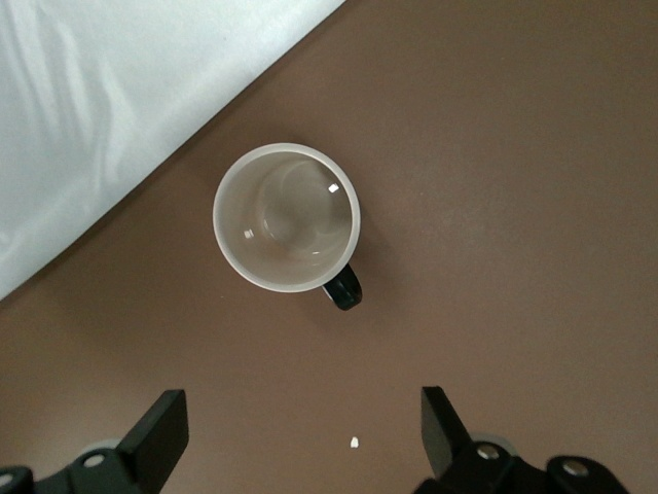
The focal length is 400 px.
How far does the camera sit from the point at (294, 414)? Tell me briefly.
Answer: Close to 36.6 cm.
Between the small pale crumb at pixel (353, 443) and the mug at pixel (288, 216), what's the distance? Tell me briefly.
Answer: 21.5 cm
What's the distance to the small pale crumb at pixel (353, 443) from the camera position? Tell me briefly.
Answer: I'd estimate 36.5 cm.
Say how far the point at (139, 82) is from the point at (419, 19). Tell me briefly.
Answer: About 23.4 cm.
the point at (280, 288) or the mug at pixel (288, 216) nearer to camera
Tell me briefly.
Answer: Pretty sure it's the point at (280, 288).
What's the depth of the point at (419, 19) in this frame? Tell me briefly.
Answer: Estimated at 30.5 cm.
